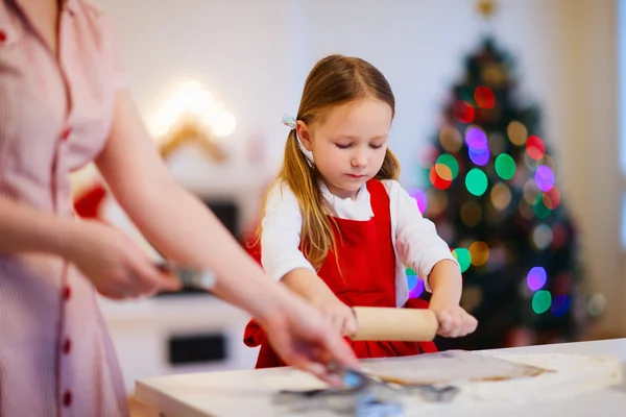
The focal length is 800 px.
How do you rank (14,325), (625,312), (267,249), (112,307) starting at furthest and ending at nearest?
(625,312), (112,307), (267,249), (14,325)

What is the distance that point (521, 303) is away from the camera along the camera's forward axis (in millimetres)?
4332

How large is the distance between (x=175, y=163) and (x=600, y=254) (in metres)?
2.82

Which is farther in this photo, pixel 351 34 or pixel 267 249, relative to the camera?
pixel 351 34

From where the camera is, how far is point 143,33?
408 centimetres

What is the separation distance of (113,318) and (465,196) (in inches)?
74.8

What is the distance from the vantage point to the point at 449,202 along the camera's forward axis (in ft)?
13.6

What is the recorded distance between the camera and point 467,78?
14.6 ft

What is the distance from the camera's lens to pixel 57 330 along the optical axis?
2.90 feet

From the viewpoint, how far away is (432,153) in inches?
170

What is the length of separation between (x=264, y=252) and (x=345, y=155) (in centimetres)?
23

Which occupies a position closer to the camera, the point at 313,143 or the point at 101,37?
the point at 101,37

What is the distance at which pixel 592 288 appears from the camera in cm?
514

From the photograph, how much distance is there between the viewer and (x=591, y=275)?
16.9 feet

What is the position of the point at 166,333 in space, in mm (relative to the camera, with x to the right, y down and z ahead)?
(-753, 641, 4113)

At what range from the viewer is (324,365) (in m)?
0.96

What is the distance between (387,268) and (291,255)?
26 cm

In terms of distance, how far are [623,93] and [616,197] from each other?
2.15ft

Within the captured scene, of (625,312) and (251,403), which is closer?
(251,403)

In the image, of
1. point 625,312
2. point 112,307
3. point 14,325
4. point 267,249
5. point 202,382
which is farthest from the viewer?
point 625,312

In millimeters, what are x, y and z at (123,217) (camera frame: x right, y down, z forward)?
(-960, 45, 4059)

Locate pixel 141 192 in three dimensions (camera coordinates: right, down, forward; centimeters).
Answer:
(-20, -2, 93)

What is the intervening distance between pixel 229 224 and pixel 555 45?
2544mm
